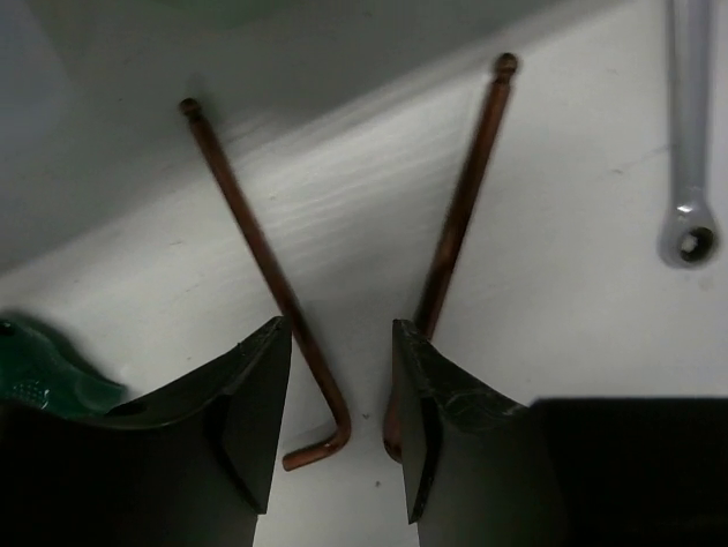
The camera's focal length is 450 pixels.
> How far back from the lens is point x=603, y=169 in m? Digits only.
0.162
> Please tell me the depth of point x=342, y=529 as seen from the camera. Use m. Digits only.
0.202
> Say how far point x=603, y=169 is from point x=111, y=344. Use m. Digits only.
0.195
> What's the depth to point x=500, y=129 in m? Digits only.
0.156
